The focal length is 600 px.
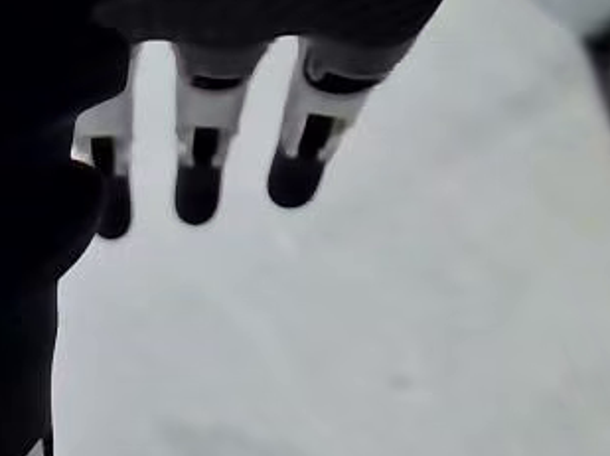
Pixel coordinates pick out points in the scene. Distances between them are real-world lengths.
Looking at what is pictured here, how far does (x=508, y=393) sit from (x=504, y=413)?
16mm

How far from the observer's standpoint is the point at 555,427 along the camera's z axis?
0.425 m

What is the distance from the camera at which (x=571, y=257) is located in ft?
1.774

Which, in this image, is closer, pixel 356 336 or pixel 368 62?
pixel 368 62

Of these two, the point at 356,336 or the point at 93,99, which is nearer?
the point at 93,99

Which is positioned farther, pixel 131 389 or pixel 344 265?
pixel 344 265

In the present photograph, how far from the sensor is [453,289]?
416 millimetres

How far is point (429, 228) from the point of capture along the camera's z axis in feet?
1.407

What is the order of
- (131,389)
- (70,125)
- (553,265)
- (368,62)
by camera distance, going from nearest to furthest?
(70,125) → (368,62) → (131,389) → (553,265)

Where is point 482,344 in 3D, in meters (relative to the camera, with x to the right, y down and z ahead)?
(0.109, 0.075, 0.412)

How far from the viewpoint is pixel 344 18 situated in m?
0.091

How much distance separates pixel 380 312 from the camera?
36.1cm

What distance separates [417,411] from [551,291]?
198 mm

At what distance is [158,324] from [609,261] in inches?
17.80

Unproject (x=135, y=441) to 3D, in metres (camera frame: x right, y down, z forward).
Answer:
(-0.067, 0.087, 0.229)

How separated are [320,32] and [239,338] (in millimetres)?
211

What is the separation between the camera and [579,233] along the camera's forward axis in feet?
1.863

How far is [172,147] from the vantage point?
30.8 cm

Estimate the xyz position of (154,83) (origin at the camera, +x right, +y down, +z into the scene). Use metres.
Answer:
(-0.081, -0.078, 0.320)

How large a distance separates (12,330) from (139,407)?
0.630 ft

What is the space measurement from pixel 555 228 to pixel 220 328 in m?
0.358

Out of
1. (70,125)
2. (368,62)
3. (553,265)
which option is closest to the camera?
(70,125)

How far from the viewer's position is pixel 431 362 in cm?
37.1
